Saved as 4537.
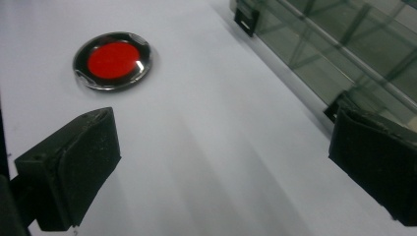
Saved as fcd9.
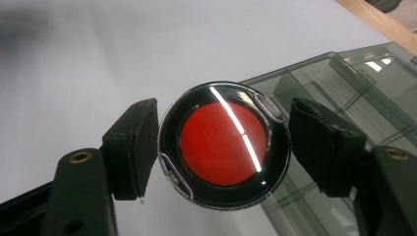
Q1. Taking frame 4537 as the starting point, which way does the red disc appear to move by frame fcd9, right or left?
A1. Right.

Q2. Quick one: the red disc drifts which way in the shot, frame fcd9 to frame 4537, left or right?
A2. Left.

